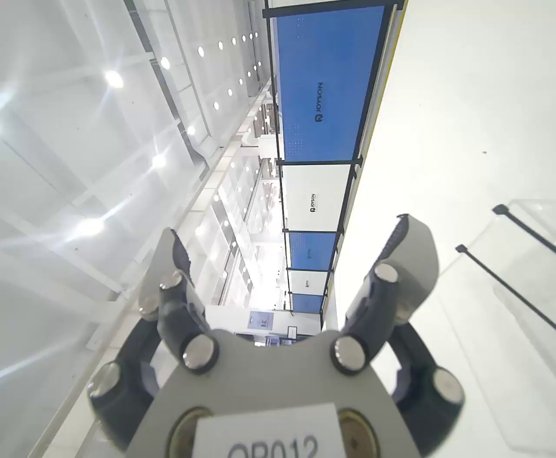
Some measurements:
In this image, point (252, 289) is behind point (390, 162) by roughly five hundred eighty-three centimetres.
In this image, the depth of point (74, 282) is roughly two hundred forty-one centimetres.
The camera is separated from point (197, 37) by four hundred thirty-seven centimetres.
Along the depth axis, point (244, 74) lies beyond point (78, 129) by three hundred fifty-one centimetres.
